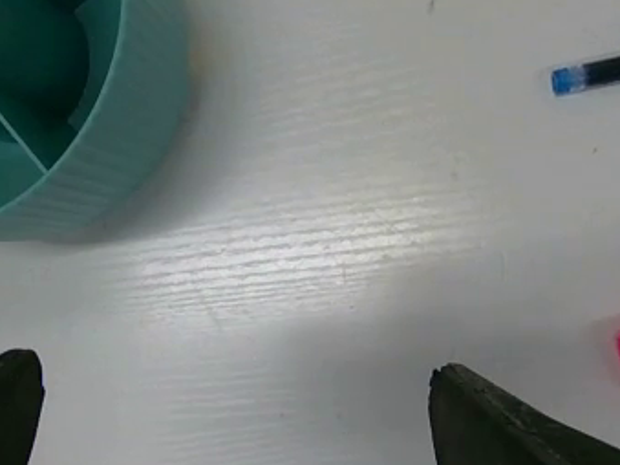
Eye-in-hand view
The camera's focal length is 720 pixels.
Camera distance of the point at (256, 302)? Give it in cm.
30.6 cm
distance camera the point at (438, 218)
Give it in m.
0.298 m
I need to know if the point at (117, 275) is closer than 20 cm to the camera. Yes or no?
No
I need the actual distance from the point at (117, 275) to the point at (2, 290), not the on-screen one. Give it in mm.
57 mm
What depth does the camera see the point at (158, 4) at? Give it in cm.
25.2 cm
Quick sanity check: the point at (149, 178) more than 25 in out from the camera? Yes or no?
No
